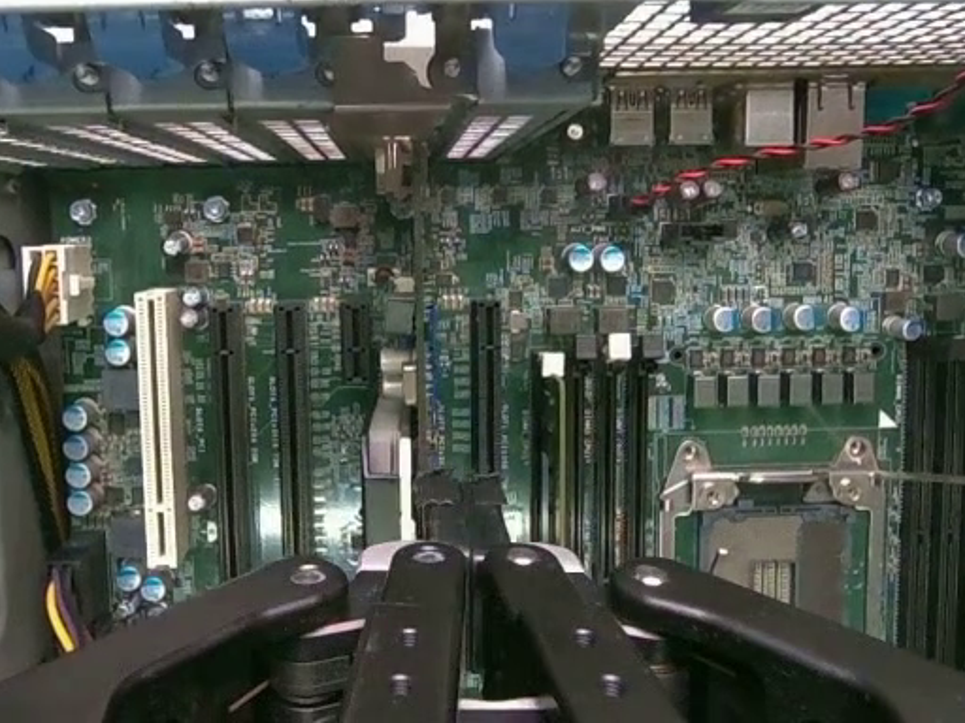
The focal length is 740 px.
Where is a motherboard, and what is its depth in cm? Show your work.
Location: (671, 375)
Edges: (65, 369), (909, 369)
Apparent size = 909 - 65 = 844 px
Physical size: about 27.5 cm
Distance from the camera = focal length * physical size / apparent size = 740 * 27.5 / 844 = 24.1 cm
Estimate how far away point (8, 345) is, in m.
0.18
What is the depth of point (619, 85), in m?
0.21
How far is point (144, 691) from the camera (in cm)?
8.1
